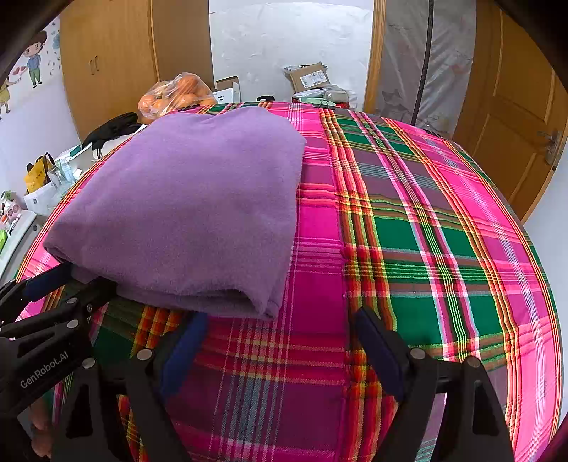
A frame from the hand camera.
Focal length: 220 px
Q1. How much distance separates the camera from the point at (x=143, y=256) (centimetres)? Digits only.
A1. 10.2

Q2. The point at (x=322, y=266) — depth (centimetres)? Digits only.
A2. 14.1

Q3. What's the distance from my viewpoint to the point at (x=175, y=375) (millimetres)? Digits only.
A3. 67

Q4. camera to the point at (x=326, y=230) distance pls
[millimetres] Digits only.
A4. 162

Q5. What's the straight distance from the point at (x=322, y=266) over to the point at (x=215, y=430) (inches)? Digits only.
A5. 4.7

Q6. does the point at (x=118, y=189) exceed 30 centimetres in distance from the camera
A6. no

